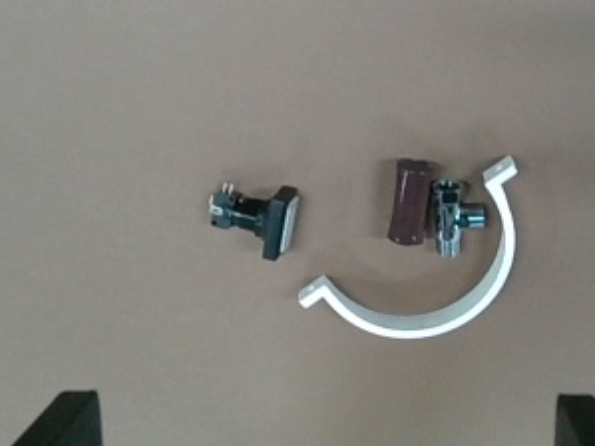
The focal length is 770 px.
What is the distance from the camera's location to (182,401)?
685mm

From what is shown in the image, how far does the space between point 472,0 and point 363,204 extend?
176 mm

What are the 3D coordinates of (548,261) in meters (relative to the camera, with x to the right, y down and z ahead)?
(0.201, 0.031, 0.608)

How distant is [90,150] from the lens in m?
0.604

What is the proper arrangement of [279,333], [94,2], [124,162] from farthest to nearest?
[279,333], [124,162], [94,2]

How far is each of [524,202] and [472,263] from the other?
0.214 feet

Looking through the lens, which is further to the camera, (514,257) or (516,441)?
(516,441)

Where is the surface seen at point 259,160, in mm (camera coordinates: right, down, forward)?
(-28, -49, 596)

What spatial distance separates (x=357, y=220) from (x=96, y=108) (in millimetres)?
215

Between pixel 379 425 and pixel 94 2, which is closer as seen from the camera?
pixel 94 2

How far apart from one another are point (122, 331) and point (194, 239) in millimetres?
104

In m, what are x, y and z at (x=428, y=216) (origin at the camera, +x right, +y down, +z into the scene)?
(0.102, -0.006, 0.596)

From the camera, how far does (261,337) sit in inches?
25.78

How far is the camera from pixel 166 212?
61.9cm

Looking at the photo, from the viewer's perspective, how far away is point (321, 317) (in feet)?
2.112

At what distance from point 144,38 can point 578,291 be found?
0.393 metres

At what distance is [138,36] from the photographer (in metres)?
0.566

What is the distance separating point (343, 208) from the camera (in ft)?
1.984

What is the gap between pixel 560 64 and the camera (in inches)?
21.49

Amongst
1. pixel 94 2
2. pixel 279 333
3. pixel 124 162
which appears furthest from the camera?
pixel 279 333

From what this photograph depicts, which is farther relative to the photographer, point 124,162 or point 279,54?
point 124,162

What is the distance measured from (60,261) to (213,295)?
12.5 centimetres

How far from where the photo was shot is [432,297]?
0.629 meters
